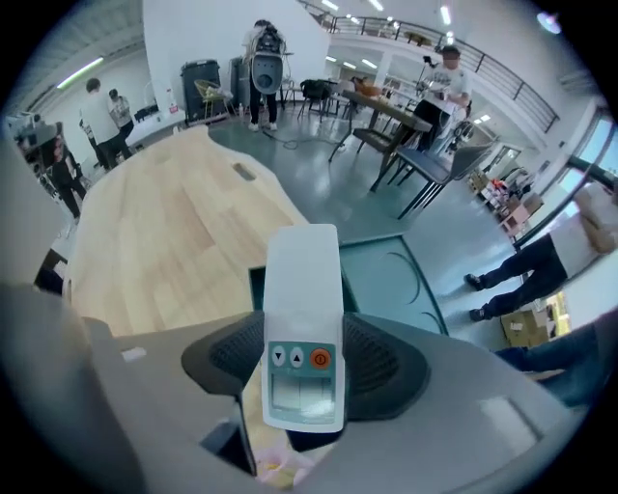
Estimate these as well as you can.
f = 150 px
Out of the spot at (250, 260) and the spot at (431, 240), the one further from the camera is the spot at (431, 240).
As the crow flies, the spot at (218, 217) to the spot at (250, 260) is 13.5 cm.
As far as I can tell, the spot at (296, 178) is 110.0 cm from the camera.
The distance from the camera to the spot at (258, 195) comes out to 33.1 cm.
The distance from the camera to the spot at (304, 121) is 186.4 cm.
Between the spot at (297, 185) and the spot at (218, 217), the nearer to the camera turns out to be the spot at (218, 217).
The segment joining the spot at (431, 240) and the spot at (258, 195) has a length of 117.4 cm.
